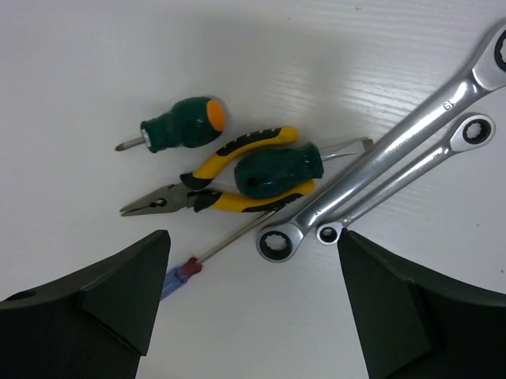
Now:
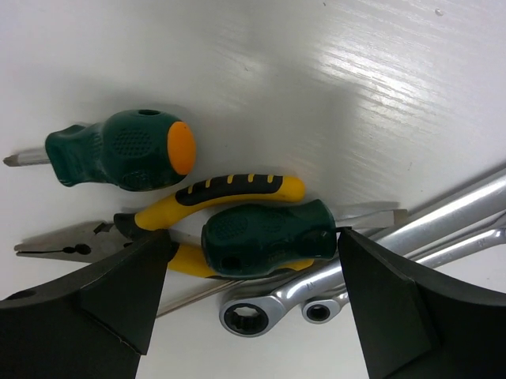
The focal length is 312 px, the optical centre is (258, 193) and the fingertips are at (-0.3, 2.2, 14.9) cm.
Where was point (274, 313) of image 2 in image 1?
[296, 238]
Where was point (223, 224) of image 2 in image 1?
[246, 160]
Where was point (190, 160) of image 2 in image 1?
[223, 121]
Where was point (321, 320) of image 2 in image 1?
[331, 241]
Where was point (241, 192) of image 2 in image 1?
[256, 139]
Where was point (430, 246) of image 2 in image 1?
[400, 167]
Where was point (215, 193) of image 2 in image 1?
[240, 143]
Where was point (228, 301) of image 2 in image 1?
[262, 230]
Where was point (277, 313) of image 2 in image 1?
[298, 238]
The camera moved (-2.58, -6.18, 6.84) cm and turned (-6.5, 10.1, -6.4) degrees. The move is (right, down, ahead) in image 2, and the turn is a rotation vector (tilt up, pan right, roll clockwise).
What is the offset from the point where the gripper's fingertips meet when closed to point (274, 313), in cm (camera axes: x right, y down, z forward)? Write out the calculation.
Match in image 1: (296, 238)
Lens distortion: small
Corrected for the turn = (296, 238) rotated by (6.5, -10.1, 6.4) degrees = (238, 203)
Disparity in y = 203 - 313 = -110 px
Pixels from centre = 203 - 193 = 10 px
Depth = (focal length * move down - pixels from centre * move ahead) / disparity = (312 * (-6.18) - 10 * 6.84) / (-110) = (-1928.16 - 68.4) / (-110) = -1996.56 / (-110) = 18.2 cm
Right of the camera = (x - centre x) * depth / focal length = (274 - 258) * 18.2 / 312 = 0.9 cm
Down from the camera = (y - centre y) * depth / focal length = (313 - 193) * 18.2 / 312 = 7.0 cm
From the fingertips = (right, down, depth) - fingertips = (0.9, 7.0, 18.2) - (-0.3, 2.2, 14.9) = (1.2, 4.8, 3.3) cm
Between the fingers? no
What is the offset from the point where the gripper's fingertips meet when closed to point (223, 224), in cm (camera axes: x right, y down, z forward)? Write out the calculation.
Match in image 1: (246, 160)
Lens distortion: small
Corrected for the turn = (246, 160) rotated by (6.5, -10.1, 6.4) degrees = (195, 118)
Disparity in y = 118 - 224 = -106 px
Pixels from centre = 118 - 193 = -75 px
Depth = (focal length * move down - pixels from centre * move ahead) / disparity = (312 * (-6.18) - (-75) * 6.84) / (-106) = (-1928.16 - (-513)) / (-106) = -1415.16 / (-106) = 13.4 cm
Right of the camera = (x - centre x) * depth / focal length = (223 - 258) * 13.4 / 312 = -1.5 cm
Down from the camera = (y - centre y) * depth / focal length = (224 - 193) * 13.4 / 312 = 1.3 cm
From the fingertips = (right, down, depth) - fingertips = (-1.5, 1.3, 13.4) - (-0.3, 2.2, 14.9) = (-1.2, -0.9, -1.5) cm
Between the fingers? maybe
